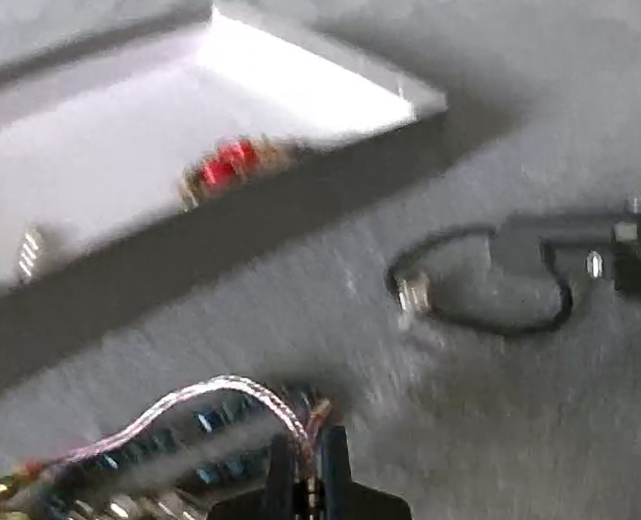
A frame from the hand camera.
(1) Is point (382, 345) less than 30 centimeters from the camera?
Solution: Yes.
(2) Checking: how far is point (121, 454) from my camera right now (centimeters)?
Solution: Around 13.9 centimeters.
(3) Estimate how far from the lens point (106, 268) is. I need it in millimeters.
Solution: Around 157 millimeters.
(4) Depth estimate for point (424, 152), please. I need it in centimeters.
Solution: Around 23.0 centimeters.
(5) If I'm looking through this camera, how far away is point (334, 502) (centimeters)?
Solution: Around 8.8 centimeters.
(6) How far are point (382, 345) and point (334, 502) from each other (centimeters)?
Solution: Around 8.7 centimeters.
